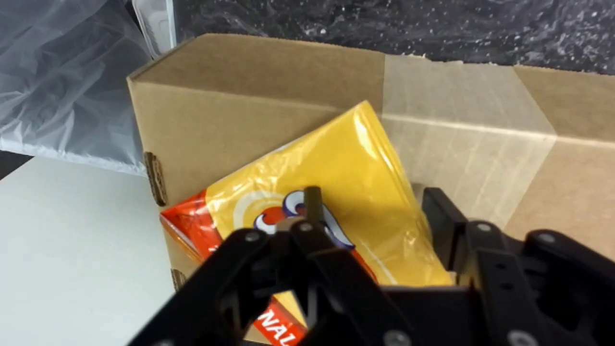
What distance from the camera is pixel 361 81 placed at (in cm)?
19.0

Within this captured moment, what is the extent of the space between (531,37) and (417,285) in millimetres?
164

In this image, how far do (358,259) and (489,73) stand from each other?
136 mm

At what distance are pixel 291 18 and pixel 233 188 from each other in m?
0.12

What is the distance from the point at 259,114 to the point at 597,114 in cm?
16.6

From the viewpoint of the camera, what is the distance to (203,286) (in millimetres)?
93

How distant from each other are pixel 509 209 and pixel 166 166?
7.34 inches

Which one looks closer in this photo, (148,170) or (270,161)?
(270,161)

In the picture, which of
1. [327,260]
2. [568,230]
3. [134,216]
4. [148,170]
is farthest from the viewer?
[134,216]

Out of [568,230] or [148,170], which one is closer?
[568,230]

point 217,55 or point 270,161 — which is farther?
point 217,55

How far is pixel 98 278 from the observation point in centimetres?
64.3

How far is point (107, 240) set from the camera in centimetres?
71.2

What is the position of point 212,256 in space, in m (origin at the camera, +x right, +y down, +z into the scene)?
(-0.029, 0.025, 0.106)

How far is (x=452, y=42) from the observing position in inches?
8.62

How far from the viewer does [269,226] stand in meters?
0.17

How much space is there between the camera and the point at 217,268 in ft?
0.33

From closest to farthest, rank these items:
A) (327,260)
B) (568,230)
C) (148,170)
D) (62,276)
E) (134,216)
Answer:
1. (327,260)
2. (568,230)
3. (148,170)
4. (62,276)
5. (134,216)

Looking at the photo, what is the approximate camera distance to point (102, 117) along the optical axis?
56.4 cm

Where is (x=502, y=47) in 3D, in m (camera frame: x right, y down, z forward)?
(0.118, -0.077, 0.216)

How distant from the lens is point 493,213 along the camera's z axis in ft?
0.59

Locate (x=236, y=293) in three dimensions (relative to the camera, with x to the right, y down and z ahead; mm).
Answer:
(-20, 33, 96)

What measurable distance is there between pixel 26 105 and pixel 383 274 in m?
0.64
